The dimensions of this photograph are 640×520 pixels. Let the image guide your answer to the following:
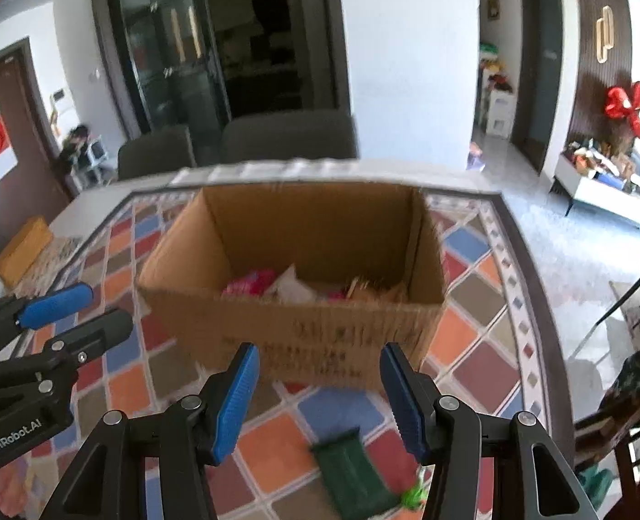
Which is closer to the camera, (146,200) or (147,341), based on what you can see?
(147,341)

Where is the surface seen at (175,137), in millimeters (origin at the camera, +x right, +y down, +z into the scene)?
(-476, -414, 783)

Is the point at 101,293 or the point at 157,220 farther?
the point at 157,220

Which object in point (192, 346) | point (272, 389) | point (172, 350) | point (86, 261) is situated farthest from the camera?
point (86, 261)

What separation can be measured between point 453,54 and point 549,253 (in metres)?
1.263

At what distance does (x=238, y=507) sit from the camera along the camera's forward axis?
175 millimetres

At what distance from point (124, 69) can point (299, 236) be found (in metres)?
1.990

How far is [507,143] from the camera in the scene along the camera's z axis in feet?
8.390

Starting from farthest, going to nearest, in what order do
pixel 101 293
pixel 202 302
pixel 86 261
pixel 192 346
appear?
pixel 86 261 → pixel 101 293 → pixel 192 346 → pixel 202 302

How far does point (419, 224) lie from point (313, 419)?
0.209 meters

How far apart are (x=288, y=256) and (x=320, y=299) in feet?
0.205

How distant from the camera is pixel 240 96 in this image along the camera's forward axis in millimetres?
2950

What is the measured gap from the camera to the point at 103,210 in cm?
65.6

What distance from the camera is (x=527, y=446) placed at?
4.7cm

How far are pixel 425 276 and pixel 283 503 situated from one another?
0.779 ft

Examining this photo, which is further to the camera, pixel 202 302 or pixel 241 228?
pixel 241 228

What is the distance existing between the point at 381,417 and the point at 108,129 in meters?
2.281

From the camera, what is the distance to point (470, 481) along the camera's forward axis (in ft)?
0.138

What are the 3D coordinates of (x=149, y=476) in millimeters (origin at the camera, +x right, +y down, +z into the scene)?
(-184, 229, 190)

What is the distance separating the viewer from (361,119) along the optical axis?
121.7cm

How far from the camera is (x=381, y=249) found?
30.4 centimetres

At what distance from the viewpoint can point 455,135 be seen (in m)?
1.155

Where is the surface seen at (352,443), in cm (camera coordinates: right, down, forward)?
(2.9, 16.2, 21.1)
